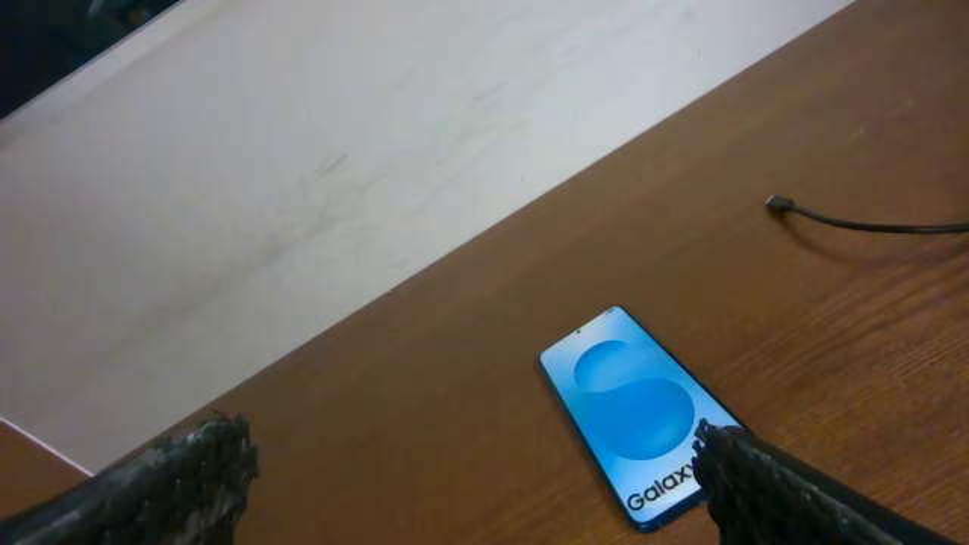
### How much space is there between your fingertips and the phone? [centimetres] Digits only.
22.4

